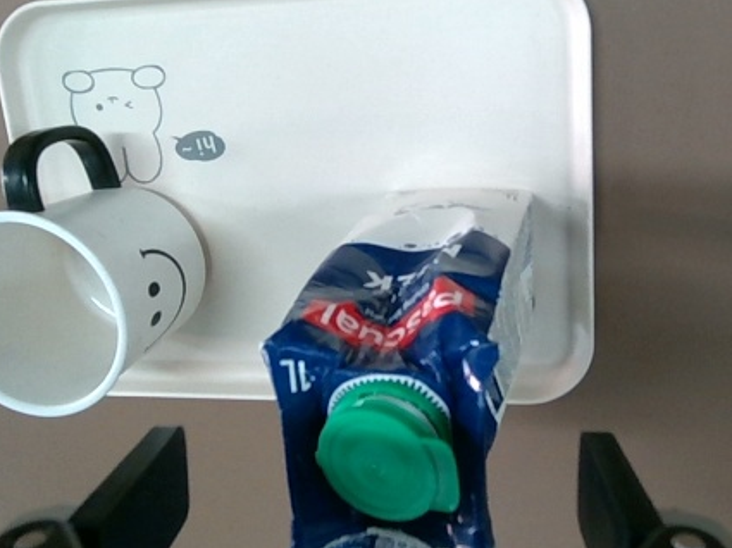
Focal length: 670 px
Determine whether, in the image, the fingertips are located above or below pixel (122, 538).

The fingertips appear above pixel (122, 538) in the image.

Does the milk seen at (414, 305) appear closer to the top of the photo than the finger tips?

Yes.

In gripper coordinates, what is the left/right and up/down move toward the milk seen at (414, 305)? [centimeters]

It's 0.6 cm right and 3.0 cm up.

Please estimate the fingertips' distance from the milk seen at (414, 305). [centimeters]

Something like 3.9 cm.

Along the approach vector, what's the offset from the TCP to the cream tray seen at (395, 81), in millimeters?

Approx. 178 mm.

